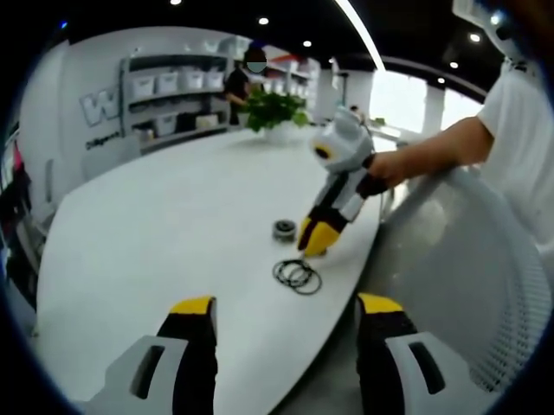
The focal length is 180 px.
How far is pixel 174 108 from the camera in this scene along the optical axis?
6.447ft

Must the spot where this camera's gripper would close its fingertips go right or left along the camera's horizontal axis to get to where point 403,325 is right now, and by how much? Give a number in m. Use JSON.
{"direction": "right", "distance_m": 0.055}

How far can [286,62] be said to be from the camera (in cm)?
270.3

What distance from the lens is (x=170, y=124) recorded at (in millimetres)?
1805

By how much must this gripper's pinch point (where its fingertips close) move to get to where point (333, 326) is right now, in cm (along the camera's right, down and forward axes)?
(5.6, 7.4, 6.0)

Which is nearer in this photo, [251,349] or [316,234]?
[251,349]

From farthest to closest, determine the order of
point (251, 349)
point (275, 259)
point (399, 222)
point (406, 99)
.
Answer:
point (406, 99) → point (399, 222) → point (275, 259) → point (251, 349)

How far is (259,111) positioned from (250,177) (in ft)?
1.577

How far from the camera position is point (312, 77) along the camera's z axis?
3.497 m

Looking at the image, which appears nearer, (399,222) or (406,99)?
(399,222)

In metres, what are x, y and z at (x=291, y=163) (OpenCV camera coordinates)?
(0.033, -0.171, 0.640)

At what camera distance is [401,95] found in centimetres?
310.7

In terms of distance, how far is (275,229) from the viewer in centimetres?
29.7

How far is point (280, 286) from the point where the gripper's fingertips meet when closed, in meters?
0.117

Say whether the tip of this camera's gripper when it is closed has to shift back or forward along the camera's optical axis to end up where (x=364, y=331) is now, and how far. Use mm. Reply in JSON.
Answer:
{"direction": "back", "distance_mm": 44}

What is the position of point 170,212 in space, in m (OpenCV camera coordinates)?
(-0.250, 0.001, 0.360)

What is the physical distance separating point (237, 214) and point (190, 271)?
15.6 centimetres

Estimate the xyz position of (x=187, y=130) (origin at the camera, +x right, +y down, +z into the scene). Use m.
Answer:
(-1.240, -1.059, 2.014)

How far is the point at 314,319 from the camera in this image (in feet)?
0.606

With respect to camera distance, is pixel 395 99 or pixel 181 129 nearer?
pixel 181 129

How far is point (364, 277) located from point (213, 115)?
2738mm

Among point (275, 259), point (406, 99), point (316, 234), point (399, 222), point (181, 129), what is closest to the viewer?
point (316, 234)

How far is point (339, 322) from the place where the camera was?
7.38 inches

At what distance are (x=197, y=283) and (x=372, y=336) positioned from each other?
0.226 meters

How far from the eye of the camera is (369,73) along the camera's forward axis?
10.940 feet

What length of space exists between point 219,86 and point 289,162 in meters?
2.159

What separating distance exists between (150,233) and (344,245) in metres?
0.369
